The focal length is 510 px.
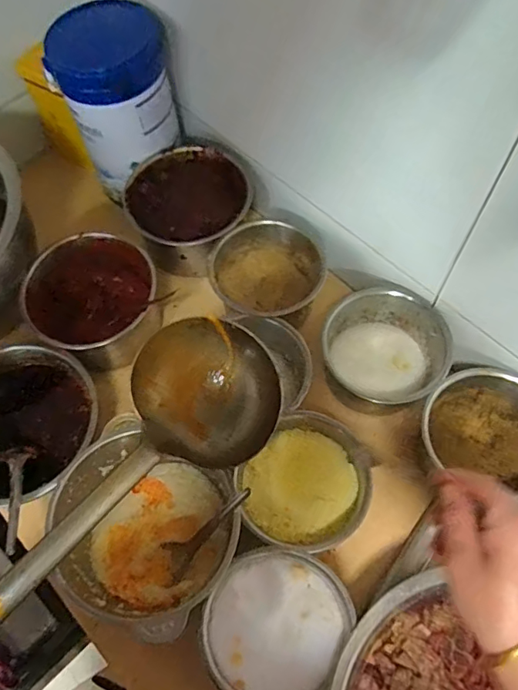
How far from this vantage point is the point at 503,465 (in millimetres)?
538

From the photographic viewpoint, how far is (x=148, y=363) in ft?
1.371

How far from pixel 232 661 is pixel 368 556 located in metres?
0.179

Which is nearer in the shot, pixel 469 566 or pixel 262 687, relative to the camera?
pixel 469 566

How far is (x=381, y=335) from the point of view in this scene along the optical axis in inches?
24.32

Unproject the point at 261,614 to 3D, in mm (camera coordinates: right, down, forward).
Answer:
(2, 244, 439)

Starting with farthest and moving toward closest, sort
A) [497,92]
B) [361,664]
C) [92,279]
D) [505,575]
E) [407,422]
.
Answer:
[92,279] > [407,422] > [361,664] > [497,92] > [505,575]

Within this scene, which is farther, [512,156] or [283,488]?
[283,488]

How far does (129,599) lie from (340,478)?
245 mm

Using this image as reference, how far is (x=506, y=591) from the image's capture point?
0.287 m

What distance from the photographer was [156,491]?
1.747ft

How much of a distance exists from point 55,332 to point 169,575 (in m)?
0.328

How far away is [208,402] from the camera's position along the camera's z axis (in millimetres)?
428

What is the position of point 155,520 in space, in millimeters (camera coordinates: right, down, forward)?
(-108, 184, 515)

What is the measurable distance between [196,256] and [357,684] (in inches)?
20.33

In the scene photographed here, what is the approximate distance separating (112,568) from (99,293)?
33.3 cm

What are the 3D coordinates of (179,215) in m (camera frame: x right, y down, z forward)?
(-0.097, -0.156, 0.645)

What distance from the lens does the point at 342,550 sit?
1.747 ft

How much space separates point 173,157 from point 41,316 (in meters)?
0.261

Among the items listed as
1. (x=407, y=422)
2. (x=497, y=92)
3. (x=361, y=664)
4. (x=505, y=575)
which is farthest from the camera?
(x=407, y=422)

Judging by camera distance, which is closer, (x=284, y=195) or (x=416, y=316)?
(x=416, y=316)

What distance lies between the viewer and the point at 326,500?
0.504 metres

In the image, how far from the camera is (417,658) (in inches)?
17.55
